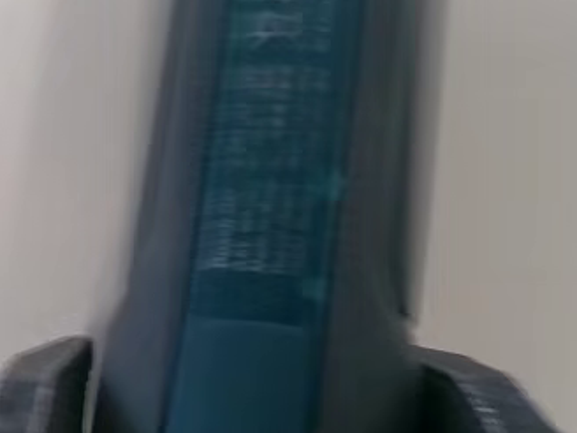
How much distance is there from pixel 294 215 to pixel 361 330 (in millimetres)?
14

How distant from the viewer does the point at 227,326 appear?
7.1cm

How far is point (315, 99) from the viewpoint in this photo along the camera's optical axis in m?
0.07

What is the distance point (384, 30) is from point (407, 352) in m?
0.04

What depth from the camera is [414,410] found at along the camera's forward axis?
0.08 metres

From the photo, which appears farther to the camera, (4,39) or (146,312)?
(4,39)

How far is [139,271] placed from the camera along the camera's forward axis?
76 millimetres

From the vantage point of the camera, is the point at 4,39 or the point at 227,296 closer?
the point at 227,296

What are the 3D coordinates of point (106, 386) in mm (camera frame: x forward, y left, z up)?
(76, 21, -19)

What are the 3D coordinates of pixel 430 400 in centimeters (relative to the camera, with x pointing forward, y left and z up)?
(8.3, -1.6, -2.2)

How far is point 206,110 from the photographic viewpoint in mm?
76

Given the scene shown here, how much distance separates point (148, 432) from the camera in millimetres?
70

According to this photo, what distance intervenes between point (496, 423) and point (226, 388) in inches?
1.13

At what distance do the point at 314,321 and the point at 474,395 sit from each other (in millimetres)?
21

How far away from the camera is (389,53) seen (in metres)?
0.08

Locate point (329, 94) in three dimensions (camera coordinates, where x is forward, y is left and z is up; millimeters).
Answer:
(76, -4, 13)

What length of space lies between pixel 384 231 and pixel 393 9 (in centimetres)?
2.6

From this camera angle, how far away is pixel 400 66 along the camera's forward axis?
0.288 ft

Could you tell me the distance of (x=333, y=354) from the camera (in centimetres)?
7.2
